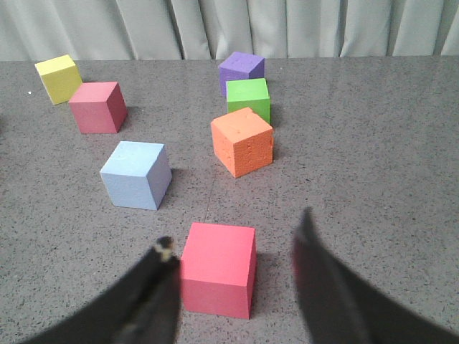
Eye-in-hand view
### The notched block @ (242, 139) or the pink cube @ (219, 257): which is closer to the fingertips of the gripper?
The pink cube

### Is the notched block @ (242, 139) positioned on the right or on the left of the plain blue block @ (136, 175), as seen in the image?
Right

### To get the plain blue block @ (136, 175) onto the pink cube @ (219, 257), is the required image direction down or up?
Down

